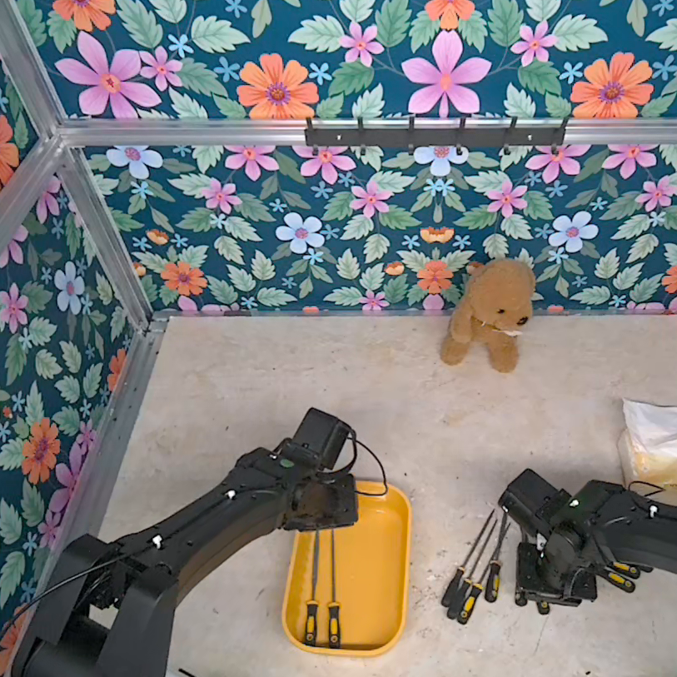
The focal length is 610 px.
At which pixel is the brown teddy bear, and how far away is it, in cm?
(494, 310), 101.8 cm
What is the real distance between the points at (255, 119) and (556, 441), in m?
0.716
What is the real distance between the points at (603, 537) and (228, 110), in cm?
80.6
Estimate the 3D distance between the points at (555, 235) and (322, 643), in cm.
79.1
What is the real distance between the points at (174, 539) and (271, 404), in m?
0.603
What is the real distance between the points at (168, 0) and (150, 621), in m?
0.784
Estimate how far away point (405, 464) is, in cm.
101.2
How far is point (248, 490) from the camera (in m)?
0.597
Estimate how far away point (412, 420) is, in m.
1.077
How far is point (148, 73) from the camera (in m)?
0.891
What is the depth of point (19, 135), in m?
0.895
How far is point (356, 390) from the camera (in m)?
1.116
